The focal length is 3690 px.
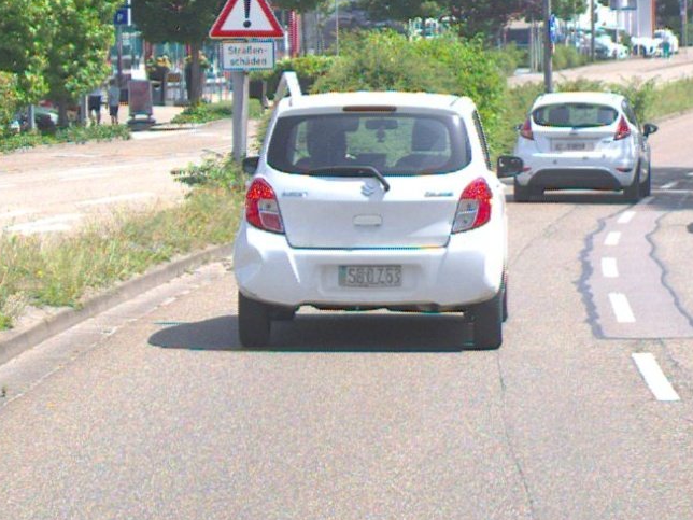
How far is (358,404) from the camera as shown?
59.0 ft

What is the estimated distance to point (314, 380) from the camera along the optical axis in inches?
767

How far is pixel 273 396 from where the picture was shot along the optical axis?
18.4m

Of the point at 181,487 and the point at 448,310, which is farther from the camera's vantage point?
the point at 448,310

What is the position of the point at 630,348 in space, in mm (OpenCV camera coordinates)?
(1660, 511, 21623)

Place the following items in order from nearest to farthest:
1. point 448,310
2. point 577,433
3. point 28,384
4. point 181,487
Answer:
1. point 181,487
2. point 577,433
3. point 28,384
4. point 448,310

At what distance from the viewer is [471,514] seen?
13.3 meters

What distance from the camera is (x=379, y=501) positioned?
45.2ft

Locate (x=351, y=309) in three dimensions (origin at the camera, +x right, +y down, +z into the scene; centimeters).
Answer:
(3, 29, 2146)

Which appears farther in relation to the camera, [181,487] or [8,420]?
[8,420]

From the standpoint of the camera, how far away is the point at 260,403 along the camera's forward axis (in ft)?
59.1

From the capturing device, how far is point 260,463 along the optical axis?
15.2 meters

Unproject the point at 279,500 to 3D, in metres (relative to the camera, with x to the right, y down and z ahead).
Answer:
(-0.25, 0.89, 13.81)

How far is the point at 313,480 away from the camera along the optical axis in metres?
14.5

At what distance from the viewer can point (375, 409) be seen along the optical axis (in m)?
17.7

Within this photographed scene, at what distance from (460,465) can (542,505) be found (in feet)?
4.71

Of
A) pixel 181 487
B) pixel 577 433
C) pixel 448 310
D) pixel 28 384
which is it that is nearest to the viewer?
pixel 181 487

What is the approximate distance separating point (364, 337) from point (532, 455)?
6949 mm

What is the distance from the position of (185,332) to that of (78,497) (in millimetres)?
9138

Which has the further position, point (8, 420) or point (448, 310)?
point (448, 310)

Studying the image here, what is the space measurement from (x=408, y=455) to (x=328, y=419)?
1708mm

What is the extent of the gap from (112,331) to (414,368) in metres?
3.31

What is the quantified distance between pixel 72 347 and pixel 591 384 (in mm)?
3529
